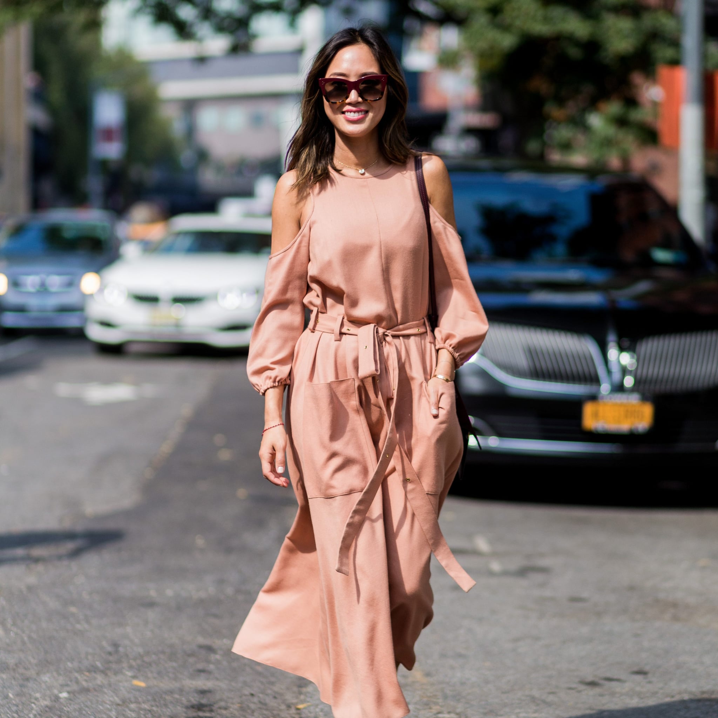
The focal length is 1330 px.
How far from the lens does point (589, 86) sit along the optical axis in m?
17.4

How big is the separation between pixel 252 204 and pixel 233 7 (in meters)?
33.3

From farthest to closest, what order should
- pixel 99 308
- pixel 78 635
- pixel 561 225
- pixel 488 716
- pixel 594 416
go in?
pixel 99 308
pixel 561 225
pixel 594 416
pixel 78 635
pixel 488 716

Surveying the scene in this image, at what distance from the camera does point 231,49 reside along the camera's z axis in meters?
19.4

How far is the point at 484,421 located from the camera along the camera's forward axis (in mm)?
6672

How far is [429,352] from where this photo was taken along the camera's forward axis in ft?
10.7

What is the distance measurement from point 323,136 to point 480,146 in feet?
72.9

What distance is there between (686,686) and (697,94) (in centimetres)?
821

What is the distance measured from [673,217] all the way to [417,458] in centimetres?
551

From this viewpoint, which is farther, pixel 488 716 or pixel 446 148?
pixel 446 148

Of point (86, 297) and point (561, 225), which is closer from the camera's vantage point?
point (561, 225)

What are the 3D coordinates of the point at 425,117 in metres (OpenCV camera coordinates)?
(0.99, -3.61, 19.86)

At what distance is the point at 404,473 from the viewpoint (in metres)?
3.18

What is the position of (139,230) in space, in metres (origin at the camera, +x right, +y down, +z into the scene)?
(-8.63, -5.04, 52.22)

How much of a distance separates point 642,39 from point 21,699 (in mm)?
14062

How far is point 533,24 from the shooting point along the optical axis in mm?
16266

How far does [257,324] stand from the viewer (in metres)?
3.29

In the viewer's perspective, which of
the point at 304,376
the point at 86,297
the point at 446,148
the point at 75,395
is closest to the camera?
the point at 304,376

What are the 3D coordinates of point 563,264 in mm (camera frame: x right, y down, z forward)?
(1177, -541, 7629)

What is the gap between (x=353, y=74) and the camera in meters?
3.23

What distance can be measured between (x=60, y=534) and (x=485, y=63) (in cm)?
1256

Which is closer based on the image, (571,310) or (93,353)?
(571,310)

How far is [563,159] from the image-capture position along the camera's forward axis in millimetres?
21938
